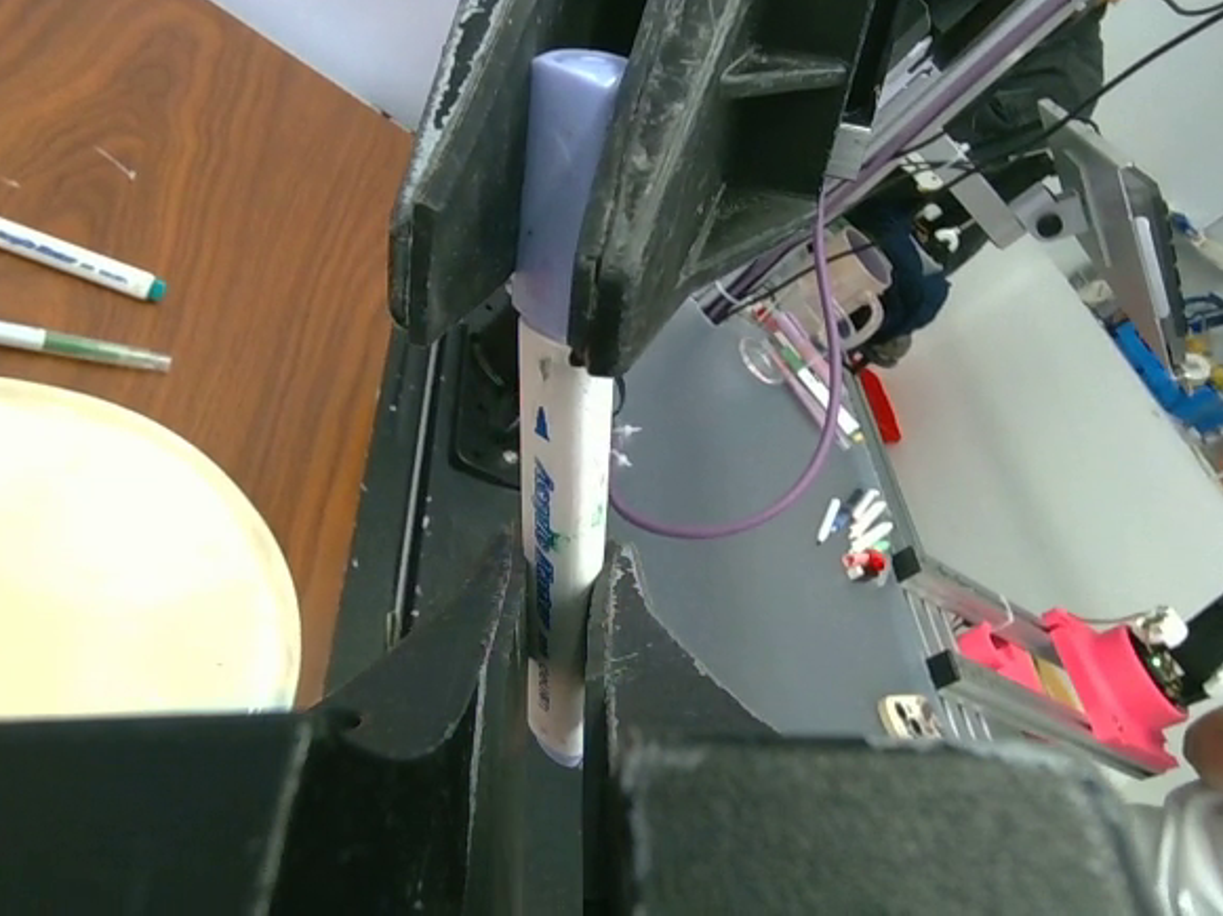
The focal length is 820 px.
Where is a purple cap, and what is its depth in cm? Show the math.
Pixel: (560, 177)
Opposite edges: (525, 320), (582, 50)
Apparent span = √((582 - 525)² + (320 - 50)²) = 276 px
Physical span ≈ 3.2 cm
Distance from the camera = focal length × physical span / apparent span = 820 × 3.2 / 276 = 9.5 cm
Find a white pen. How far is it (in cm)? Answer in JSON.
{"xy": [560, 474], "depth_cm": 11.5}
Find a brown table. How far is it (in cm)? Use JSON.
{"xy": [156, 76], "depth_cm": 51.5}
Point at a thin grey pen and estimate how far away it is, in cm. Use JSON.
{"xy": [51, 337], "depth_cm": 35.8}
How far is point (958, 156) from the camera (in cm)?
78.4
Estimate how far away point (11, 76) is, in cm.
43.7
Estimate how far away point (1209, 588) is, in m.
1.990
